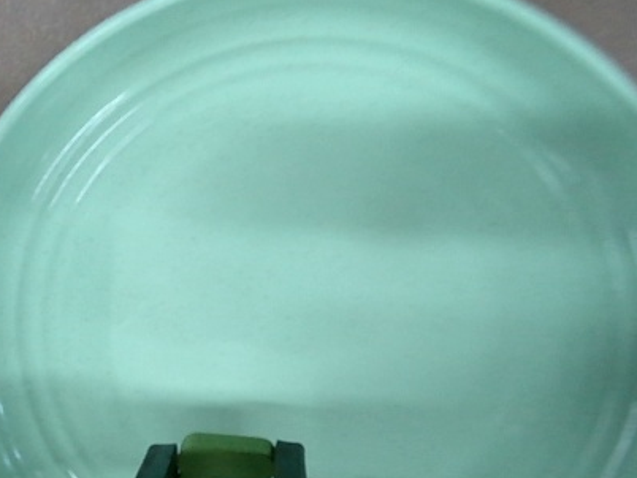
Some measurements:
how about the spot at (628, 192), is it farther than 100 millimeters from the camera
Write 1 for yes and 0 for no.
1
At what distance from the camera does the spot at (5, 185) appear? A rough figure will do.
147 millimeters, roughly.
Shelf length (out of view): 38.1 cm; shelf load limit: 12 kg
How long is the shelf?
38.1 cm
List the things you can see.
A plate, a brown surface, gripper fingers and a green object.
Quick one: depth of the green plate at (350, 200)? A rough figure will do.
I'd say 167 millimeters.
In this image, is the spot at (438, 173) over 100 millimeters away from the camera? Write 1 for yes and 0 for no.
1
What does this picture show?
A close view from above of a shiny pale green plate on a brown surface, with dark gripper fingers holding a green object at the bottom edge.
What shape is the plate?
The plate is round.
